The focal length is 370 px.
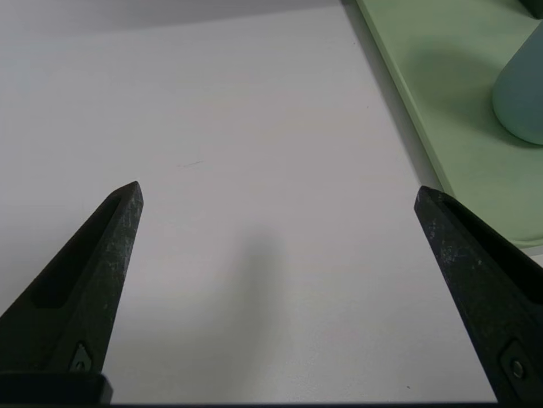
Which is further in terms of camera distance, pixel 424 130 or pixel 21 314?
pixel 424 130

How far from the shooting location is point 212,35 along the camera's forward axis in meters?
0.285

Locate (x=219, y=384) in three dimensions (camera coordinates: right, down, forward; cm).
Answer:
(-2.6, 8.9, 18.0)

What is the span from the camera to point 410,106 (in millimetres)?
253

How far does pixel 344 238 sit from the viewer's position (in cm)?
21.9

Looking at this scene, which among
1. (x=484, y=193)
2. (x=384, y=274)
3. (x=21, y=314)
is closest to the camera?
(x=21, y=314)

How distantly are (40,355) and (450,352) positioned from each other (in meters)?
0.196

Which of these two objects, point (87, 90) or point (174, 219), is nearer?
point (174, 219)

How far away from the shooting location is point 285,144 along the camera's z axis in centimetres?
24.5

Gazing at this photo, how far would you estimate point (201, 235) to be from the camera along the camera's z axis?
0.213 m

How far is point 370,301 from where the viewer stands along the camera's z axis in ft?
0.670

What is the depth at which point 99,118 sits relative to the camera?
243 millimetres

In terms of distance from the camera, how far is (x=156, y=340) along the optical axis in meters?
0.186

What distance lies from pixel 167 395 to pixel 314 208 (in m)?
0.129

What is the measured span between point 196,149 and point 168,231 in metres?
0.058

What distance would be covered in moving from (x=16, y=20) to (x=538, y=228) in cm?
39.9

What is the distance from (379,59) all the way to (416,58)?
2.7 cm

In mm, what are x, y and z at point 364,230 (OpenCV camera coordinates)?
(54, 16, 223)

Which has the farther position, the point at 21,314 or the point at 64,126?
the point at 64,126

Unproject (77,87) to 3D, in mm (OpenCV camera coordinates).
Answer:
(-138, -82, 253)

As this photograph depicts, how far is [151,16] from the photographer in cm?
29.0

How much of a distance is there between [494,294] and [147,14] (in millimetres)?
307

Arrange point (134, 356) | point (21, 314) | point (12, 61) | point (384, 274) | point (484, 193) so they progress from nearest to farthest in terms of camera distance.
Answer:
point (21, 314) < point (134, 356) < point (384, 274) < point (484, 193) < point (12, 61)
